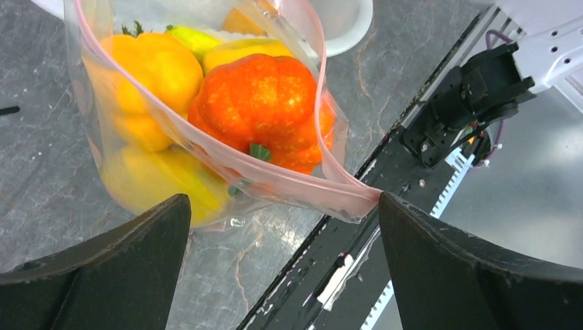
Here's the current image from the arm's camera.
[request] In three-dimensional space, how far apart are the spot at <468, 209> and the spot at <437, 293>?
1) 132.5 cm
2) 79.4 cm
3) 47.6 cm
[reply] 3
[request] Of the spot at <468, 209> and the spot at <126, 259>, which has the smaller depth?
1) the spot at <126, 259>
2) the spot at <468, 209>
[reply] 1
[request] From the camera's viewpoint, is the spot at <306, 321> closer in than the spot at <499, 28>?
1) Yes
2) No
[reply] 1
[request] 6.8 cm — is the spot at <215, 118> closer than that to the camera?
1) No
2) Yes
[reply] 1
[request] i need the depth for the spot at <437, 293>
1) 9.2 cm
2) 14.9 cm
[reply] 1
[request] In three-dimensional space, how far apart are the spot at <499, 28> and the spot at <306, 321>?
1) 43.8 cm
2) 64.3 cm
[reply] 2
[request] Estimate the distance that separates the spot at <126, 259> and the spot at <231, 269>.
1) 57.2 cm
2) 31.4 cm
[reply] 2
